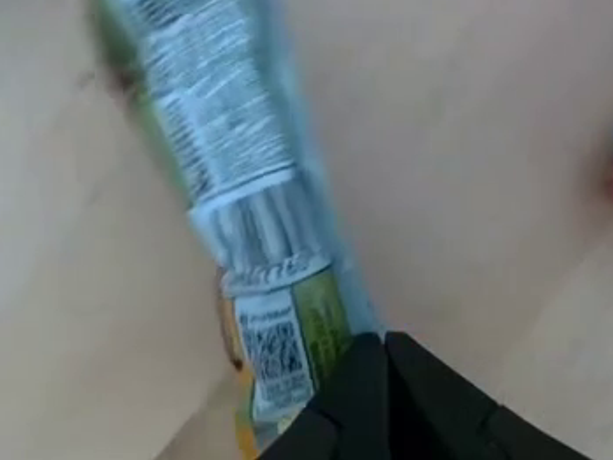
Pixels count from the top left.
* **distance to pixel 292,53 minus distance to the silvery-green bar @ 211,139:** 2.6 centimeters
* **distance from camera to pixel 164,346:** 13.7 centimeters
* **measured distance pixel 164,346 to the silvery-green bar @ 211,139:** 5.3 centimeters
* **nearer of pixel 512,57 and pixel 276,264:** pixel 276,264
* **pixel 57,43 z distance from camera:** 14.2 centimeters
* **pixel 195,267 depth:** 13.8 centimeters
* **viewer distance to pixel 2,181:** 14.0 centimeters
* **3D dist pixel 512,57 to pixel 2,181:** 13.0 centimeters
